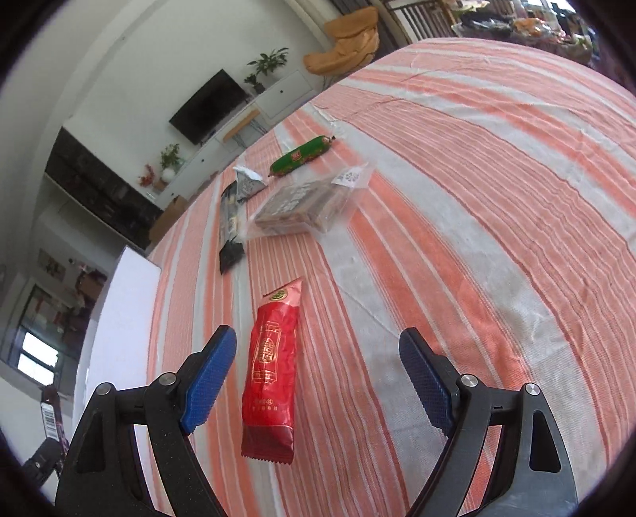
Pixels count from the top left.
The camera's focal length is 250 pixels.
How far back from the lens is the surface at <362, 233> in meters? 0.191
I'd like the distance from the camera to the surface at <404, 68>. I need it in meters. 0.333
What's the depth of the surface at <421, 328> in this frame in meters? 0.127
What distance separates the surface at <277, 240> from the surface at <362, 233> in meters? 0.102
